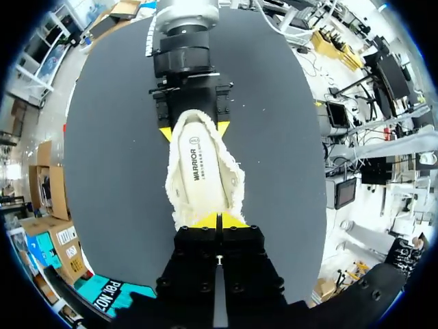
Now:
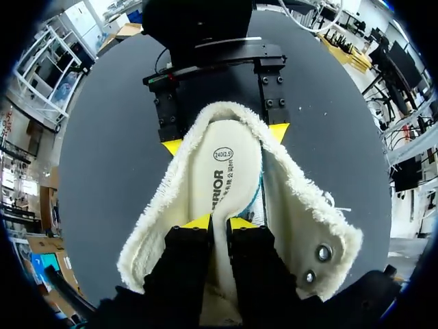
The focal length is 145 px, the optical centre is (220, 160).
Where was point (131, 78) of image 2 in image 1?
[130, 73]
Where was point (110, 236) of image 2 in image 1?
[118, 189]
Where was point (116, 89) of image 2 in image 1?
[117, 81]
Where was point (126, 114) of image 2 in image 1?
[129, 104]
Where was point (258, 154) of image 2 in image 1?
[207, 137]
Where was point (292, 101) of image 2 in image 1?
[241, 102]
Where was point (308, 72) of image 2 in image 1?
[263, 78]
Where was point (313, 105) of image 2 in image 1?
[257, 106]
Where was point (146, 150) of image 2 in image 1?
[145, 130]
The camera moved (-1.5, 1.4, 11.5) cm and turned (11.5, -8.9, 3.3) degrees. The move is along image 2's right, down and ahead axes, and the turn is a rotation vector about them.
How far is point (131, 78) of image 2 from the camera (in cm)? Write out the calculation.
Match in image 1: (130, 73)
Lens distortion: too large to triangulate
Depth ≈ 20.0 cm
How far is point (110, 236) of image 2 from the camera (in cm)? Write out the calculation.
Match in image 1: (118, 189)
Lens distortion: too large to triangulate
Depth ≈ 13.4 cm
